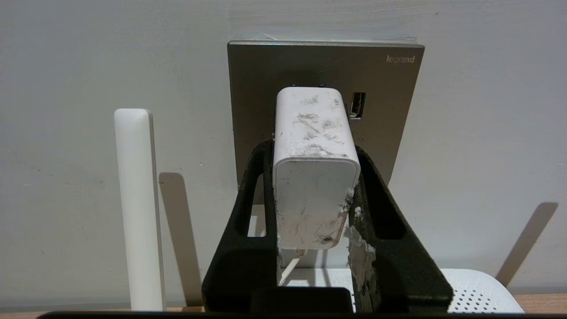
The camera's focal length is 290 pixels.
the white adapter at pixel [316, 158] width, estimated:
3 cm
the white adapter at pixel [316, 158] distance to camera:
10 cm
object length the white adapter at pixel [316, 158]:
7 cm
